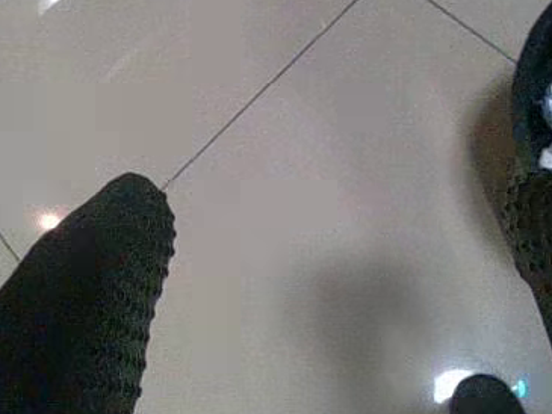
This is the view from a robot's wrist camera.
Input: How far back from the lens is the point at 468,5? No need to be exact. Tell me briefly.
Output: The depth of the point at 468,5 is 69 cm.
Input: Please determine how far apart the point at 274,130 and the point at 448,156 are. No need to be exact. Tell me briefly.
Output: The point at 274,130 and the point at 448,156 are 20 cm apart.
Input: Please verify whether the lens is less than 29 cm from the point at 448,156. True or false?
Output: false
